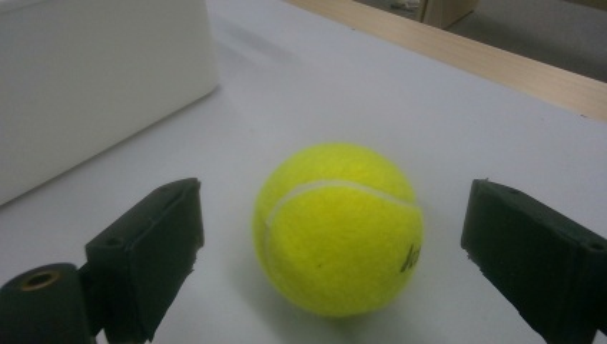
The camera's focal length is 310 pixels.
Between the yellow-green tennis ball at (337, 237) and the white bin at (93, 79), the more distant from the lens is the white bin.
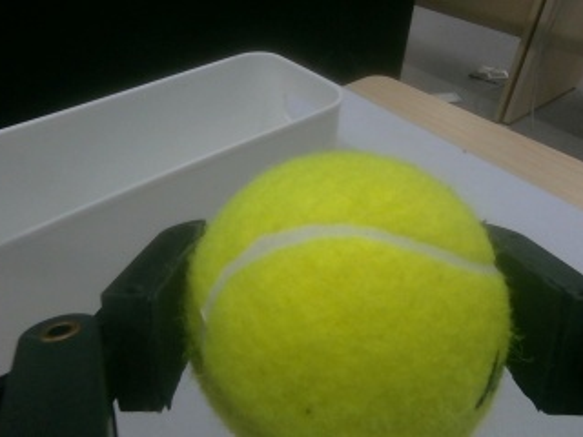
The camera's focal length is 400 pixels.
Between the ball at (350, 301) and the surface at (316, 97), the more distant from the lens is the surface at (316, 97).
